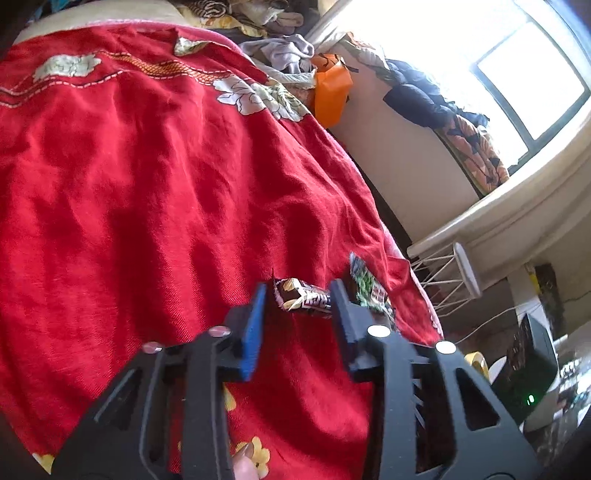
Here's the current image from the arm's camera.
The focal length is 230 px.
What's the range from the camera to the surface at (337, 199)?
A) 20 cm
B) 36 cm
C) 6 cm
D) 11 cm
A)
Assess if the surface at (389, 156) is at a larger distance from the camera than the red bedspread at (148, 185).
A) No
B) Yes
B)
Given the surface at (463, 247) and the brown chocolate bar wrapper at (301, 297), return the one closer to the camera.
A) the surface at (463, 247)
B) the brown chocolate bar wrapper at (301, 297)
B)
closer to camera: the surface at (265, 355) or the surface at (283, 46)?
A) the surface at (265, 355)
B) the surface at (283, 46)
A)
